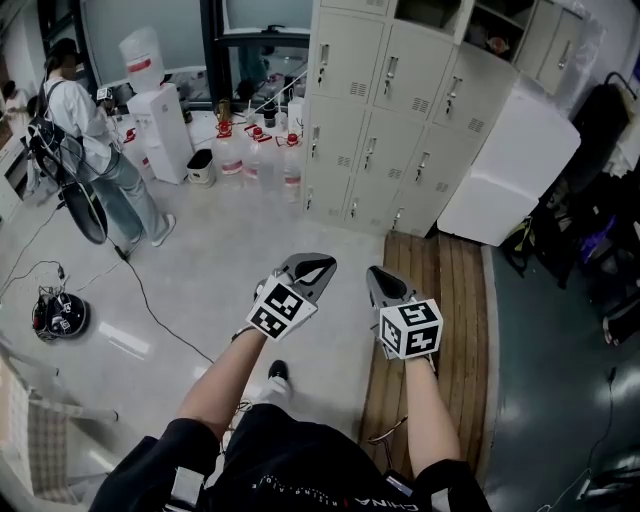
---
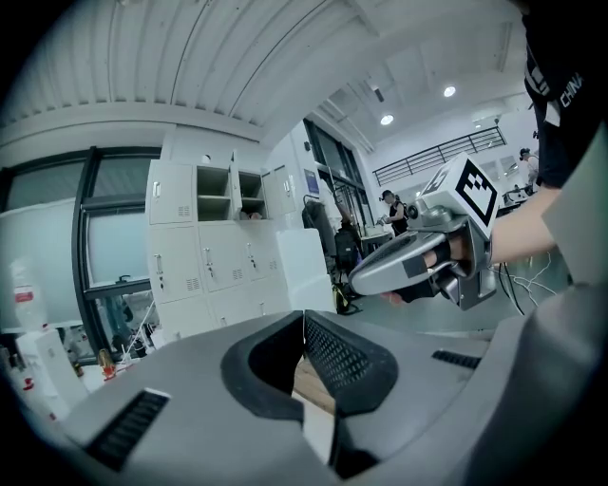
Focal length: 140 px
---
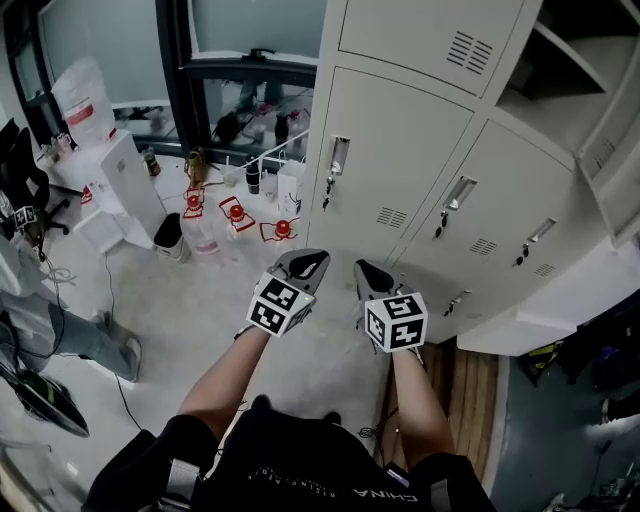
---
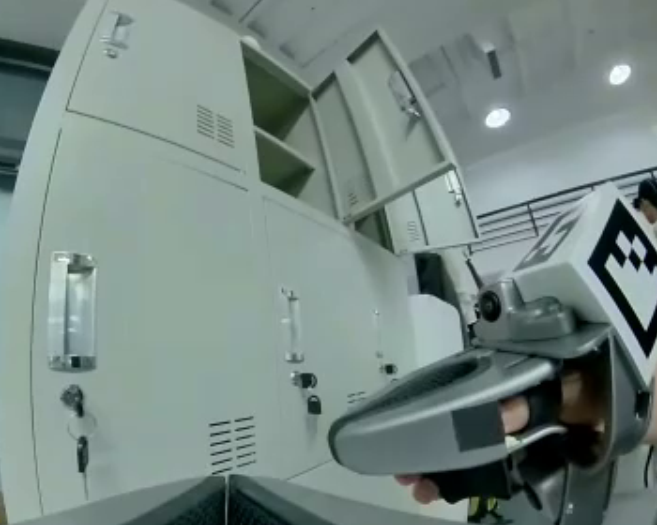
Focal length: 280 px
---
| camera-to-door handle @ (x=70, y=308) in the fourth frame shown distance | 6.9 inches |
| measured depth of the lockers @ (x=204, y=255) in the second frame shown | 31.5 inches |
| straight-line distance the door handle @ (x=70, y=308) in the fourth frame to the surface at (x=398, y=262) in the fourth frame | 33.3 inches |
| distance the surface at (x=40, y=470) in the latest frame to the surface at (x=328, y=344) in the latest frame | 17.0 inches |
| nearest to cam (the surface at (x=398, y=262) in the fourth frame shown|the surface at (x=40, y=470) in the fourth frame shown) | the surface at (x=40, y=470) in the fourth frame shown |
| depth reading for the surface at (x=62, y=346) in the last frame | 6.2 inches |
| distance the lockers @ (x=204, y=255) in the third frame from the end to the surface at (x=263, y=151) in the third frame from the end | 69.0 inches |
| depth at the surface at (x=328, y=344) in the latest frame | 18.8 inches |
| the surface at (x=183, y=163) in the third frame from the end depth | 29.9 inches |
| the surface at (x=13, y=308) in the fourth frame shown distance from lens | 5.3 inches |
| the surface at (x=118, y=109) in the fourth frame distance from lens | 11.2 inches |
